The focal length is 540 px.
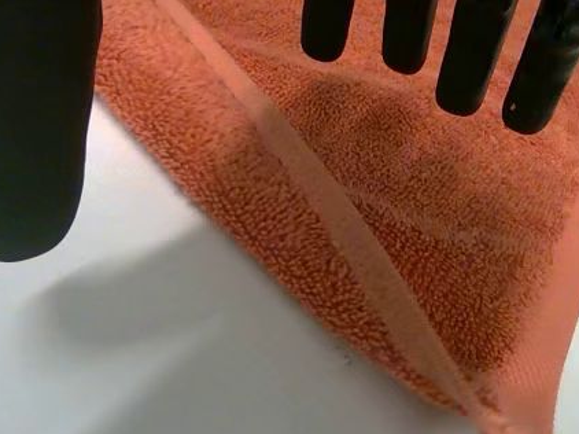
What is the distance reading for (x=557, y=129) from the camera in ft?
0.820

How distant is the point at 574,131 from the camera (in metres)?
0.252

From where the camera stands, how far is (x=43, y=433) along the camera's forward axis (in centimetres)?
13.2

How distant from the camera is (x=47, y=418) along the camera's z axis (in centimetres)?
13.4

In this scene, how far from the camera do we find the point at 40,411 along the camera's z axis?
0.135 meters

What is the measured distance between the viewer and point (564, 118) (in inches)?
10.14
